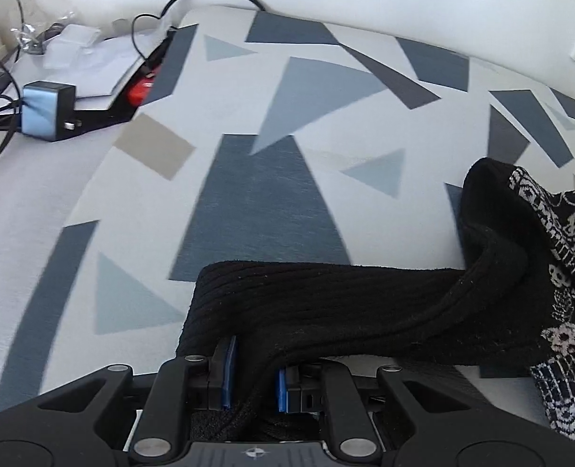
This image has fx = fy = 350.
The camera sees the point at (138, 294) at a depth of 0.188 metres.
Measured from the camera, the farther of the point at (57, 401) and the point at (261, 73) is the point at (261, 73).
The depth gap between the point at (421, 214) and the farther point at (10, 78) is 0.083 metres.
Judging by eye, the point at (112, 234) is 0.209 metres from the camera.
The estimated depth of the point at (338, 53) from the camera is 0.361 metres.
